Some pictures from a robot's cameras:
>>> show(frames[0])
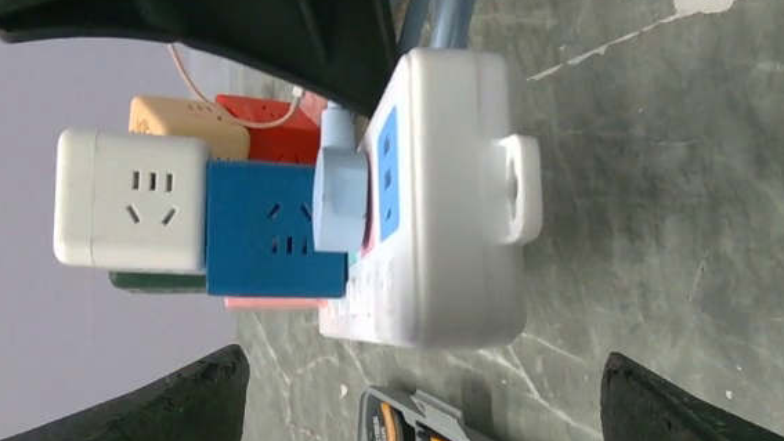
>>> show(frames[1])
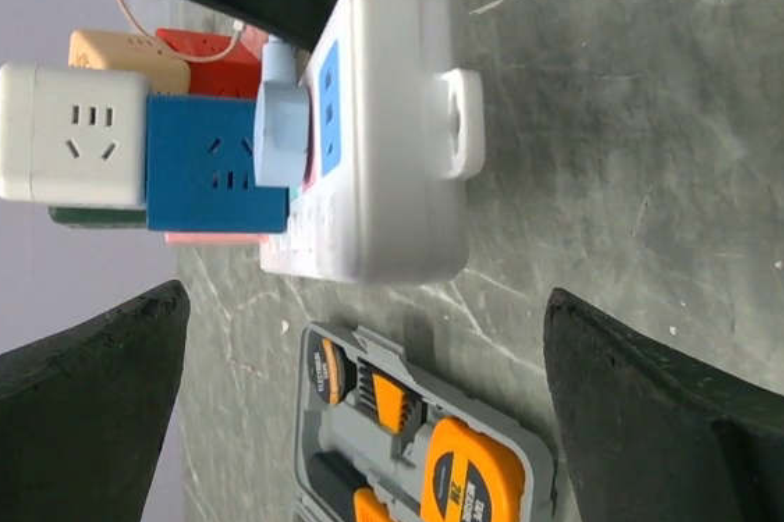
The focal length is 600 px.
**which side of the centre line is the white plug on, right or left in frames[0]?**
left

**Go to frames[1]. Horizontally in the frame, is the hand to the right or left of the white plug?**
right

